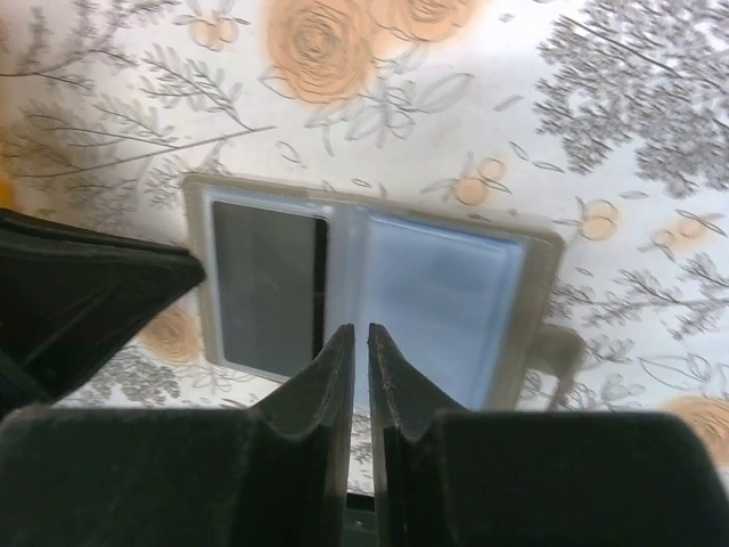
The estimated depth of point (194, 310) from the camera is twenty-three centimetres.
The distance from point (194, 310) to point (656, 55) is twenty-two centimetres.
Point (656, 55) is at a depth of fourteen centimetres.
Point (553, 311) appears at a camera distance of eighteen centimetres.
Comparing point (611, 215) and point (523, 407), the more distant object is point (523, 407).
Measured from the camera, point (341, 149) is eighteen centimetres away.
The depth of point (672, 410) is nineteen centimetres.
